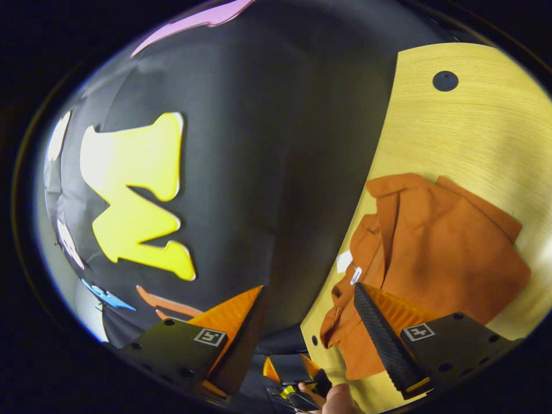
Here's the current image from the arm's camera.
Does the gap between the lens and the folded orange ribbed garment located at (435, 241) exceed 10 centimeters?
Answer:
Yes.
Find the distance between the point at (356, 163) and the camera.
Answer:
34.0 centimeters.
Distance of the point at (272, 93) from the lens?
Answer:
23.7 centimeters.
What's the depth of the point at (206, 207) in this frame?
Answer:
30.2 centimeters.
